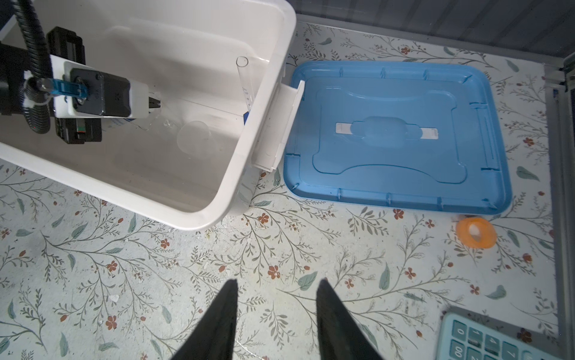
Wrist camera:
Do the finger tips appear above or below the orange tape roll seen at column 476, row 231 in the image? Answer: Below.
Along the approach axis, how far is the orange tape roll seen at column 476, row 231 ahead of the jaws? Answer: 16.0 centimeters.
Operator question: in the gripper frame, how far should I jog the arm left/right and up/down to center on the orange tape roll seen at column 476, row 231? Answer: 29.0 centimeters to the right, 11.0 centimeters down.
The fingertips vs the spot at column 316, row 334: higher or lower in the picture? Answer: Higher.
